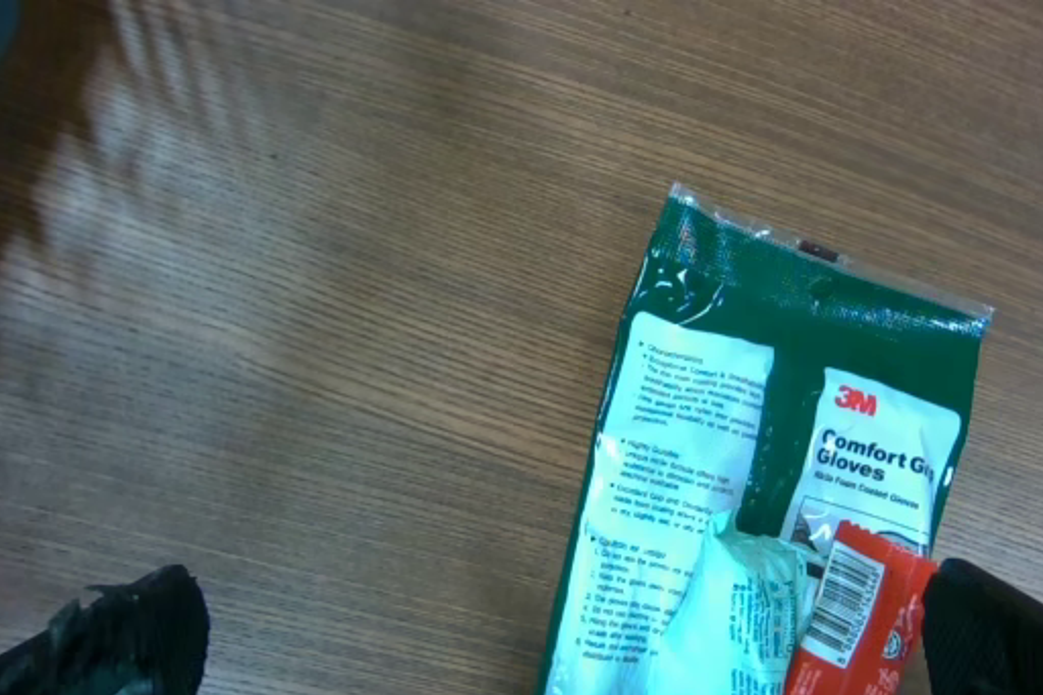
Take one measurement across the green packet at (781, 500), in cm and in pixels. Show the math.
Actual span: about 12.8 cm
Opposite edges: (590, 454), (933, 537)
Span in pixels = sqrt((933 - 590)^2 + (537 - 454)^2) = 353 px
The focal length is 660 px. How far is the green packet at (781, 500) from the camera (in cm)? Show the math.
Depth = focal length * actual span / span in pixels = 660 * 12.8 / 353 = 23.9 cm
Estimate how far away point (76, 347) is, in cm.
21.0
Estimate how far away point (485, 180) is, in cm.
23.7
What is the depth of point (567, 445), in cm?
23.2
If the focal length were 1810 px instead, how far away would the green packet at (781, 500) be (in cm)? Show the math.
Depth = focal length * actual span / span in pixels = 1810 * 12.8 / 353 = 65.6 cm
